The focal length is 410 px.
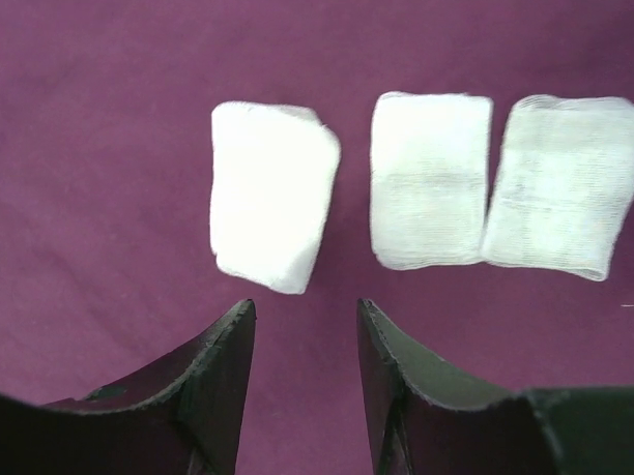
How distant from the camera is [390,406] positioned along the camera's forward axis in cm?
7.8

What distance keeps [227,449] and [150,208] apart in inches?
5.02

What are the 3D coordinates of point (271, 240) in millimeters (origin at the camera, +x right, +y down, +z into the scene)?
(-20, 1, 183)

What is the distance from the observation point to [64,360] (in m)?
0.217

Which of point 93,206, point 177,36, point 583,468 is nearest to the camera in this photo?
point 583,468

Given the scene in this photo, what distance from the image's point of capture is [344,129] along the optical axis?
17.1 cm

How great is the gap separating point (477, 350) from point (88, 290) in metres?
0.191

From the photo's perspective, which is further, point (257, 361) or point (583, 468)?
point (257, 361)

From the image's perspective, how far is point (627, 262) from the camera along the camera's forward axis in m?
0.158

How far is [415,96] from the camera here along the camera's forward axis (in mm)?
162

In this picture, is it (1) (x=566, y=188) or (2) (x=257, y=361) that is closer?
(1) (x=566, y=188)

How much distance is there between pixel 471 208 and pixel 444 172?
0.019 metres

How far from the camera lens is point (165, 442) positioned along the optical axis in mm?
62

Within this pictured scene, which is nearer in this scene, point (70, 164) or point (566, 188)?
point (566, 188)

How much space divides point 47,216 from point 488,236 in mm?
211

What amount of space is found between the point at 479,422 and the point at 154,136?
185 millimetres

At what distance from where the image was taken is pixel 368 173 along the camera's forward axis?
6.78 inches

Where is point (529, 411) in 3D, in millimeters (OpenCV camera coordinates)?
(18, 15, 33)

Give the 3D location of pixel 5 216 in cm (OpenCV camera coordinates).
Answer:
(-16.0, -1.1, 21.1)

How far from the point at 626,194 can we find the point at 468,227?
61mm

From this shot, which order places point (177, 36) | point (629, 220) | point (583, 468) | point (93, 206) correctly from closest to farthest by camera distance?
point (583, 468) → point (629, 220) → point (177, 36) → point (93, 206)

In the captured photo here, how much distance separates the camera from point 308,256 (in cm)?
18.1

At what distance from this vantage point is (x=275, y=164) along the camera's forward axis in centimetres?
17.7
